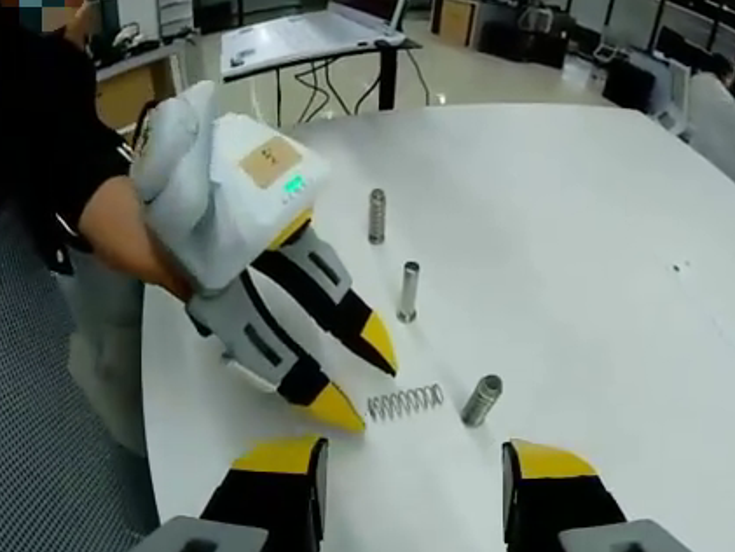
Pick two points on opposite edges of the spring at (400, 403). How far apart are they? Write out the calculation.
Real span ~ 5.5 cm
Endpoints: (369, 410), (442, 394)
Apparent span = sqrt((442 - 369)**2 + (410 - 394)**2) = 75 px
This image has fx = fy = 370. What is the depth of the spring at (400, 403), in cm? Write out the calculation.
Depth = focal length * real span / apparent span = 370 * 5.5 / 75 = 27.1 cm
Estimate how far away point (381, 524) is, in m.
0.198
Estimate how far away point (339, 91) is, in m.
2.783
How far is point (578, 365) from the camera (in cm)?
28.8
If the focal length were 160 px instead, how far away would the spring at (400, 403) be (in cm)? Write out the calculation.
Depth = focal length * real span / apparent span = 160 * 5.5 / 75 = 11.7 cm
